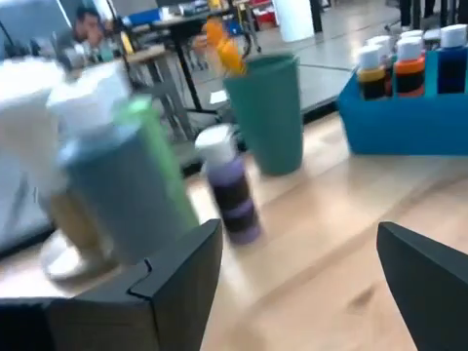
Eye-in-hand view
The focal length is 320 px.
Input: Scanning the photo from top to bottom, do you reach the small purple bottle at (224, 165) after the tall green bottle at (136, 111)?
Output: yes
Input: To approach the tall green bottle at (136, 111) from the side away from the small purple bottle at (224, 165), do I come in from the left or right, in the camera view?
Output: left
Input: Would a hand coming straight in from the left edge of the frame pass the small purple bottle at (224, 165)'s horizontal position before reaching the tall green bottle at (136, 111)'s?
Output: no
